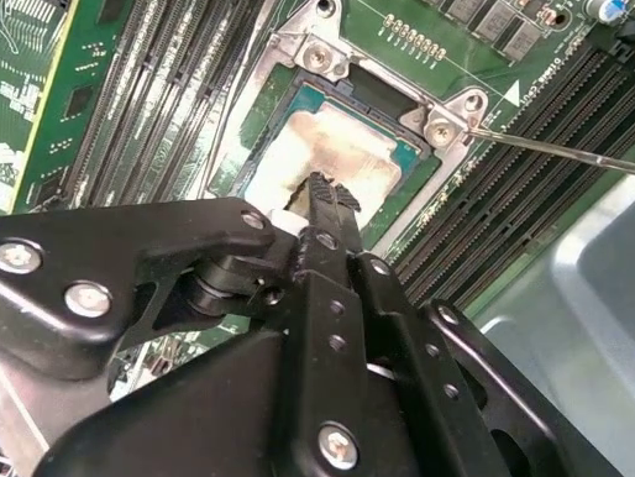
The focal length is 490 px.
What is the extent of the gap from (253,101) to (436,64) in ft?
0.19

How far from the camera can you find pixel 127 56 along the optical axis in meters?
0.15

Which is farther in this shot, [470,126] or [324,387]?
[470,126]

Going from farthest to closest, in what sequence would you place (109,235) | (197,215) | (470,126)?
(470,126)
(197,215)
(109,235)

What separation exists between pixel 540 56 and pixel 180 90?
0.11m

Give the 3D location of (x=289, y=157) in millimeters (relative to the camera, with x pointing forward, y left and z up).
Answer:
(161, 9, 27)

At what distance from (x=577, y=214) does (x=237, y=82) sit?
131 mm

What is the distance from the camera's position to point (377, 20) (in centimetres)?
14.5

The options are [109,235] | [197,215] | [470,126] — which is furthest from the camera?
[470,126]

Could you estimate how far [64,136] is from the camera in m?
0.14

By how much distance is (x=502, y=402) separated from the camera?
10.6 centimetres

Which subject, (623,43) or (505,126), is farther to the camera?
(505,126)

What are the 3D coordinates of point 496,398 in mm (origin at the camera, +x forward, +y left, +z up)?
(107, -38, -34)

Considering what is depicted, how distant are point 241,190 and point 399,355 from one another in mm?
97

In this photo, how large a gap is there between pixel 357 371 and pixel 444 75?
11.0 centimetres

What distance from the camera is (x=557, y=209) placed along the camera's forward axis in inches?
7.06

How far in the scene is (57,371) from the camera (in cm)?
6.3

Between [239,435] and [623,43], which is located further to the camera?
[623,43]

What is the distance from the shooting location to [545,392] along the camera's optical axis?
0.17 metres

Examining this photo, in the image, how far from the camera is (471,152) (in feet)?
0.55

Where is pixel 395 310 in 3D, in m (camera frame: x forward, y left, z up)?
(0.111, -0.017, -0.016)

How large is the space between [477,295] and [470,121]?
0.07m

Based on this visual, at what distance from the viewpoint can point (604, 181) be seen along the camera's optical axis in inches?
6.96
